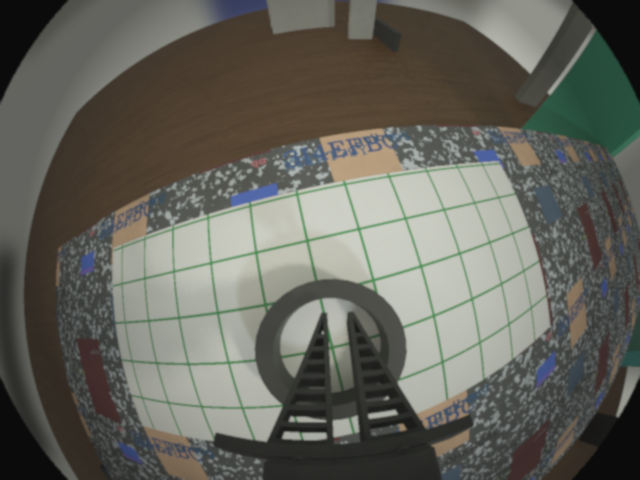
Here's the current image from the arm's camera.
the spot at (x=419, y=102) distance from viewpoint (m) = 1.167
the spot at (x=322, y=124) z distance from camera (m) = 1.103
closer one (the spot at (x=310, y=31), the spot at (x=229, y=299)) = spot at (x=229, y=299)
camera range to the spot at (x=211, y=147) (m) = 1.092
